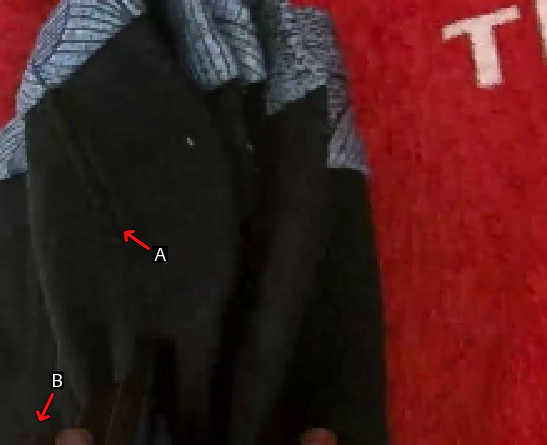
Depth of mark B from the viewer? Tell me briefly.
The depth is 0.176 m.
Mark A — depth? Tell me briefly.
Its depth is about 0.115 m.
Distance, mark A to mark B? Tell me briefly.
About 0.123 m apart.
